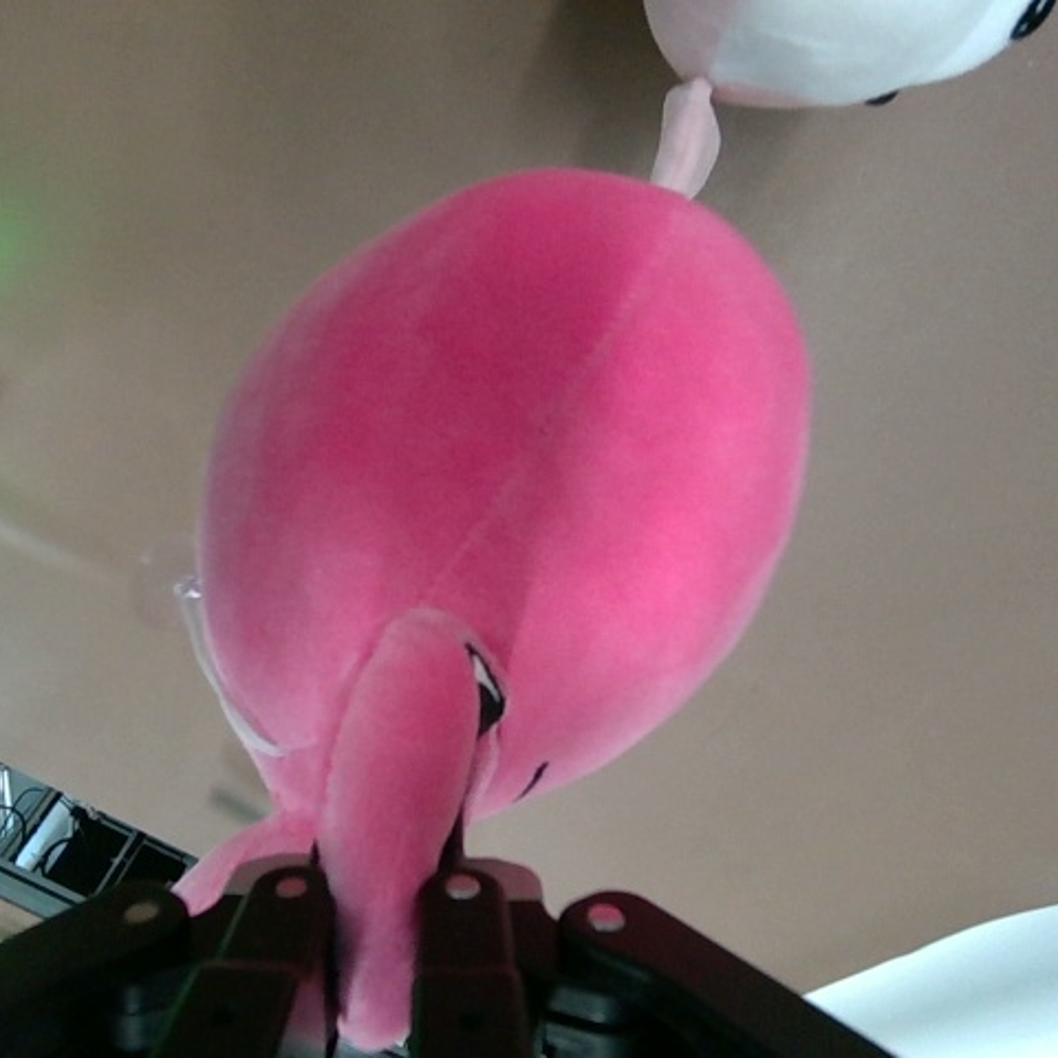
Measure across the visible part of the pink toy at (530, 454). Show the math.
True size ≈ 15.2 cm
Opposite edges: (263, 772), (725, 225)
Apparent size = sqrt((725 - 263)^2 + (772 - 225)^2) = 716 px
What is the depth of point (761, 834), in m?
0.736
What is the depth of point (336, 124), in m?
0.446
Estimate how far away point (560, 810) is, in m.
0.818
